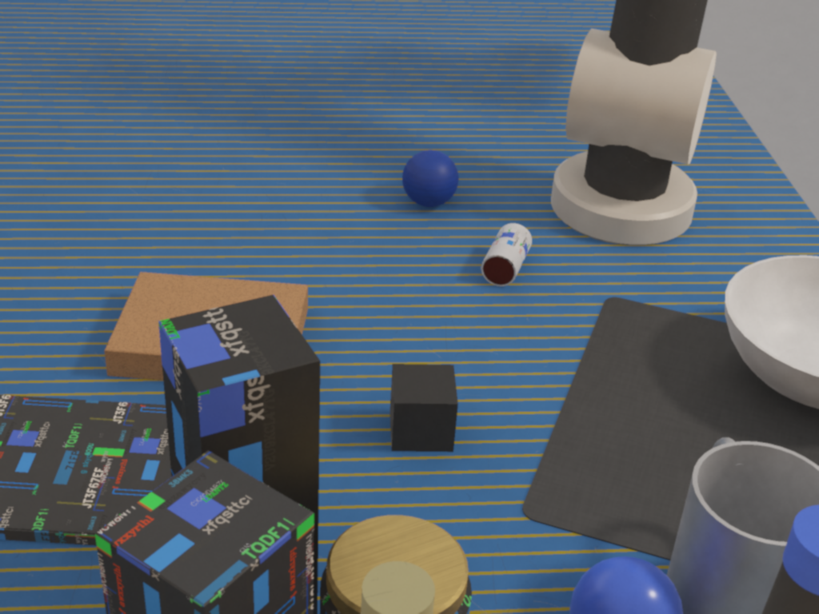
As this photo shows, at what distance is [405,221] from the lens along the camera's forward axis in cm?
117.8

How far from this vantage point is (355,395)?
951 mm

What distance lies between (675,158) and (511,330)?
9.69 inches

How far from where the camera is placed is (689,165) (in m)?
1.31

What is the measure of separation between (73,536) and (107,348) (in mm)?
186

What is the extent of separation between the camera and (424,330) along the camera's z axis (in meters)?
1.03

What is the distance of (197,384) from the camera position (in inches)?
24.59

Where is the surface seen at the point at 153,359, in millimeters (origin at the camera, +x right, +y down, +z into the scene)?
(-202, 41, 941)

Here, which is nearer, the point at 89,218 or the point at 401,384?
the point at 401,384

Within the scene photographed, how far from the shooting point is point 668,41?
1087mm

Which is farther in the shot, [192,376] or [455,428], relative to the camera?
[455,428]

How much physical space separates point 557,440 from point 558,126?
55.1 cm

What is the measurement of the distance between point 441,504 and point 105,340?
33.0cm

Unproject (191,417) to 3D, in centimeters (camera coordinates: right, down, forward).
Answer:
(-11.9, 6.0, 64.8)

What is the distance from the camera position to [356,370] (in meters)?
0.98

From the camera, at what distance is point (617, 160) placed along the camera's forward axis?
45.02 inches

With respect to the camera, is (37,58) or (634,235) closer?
(634,235)
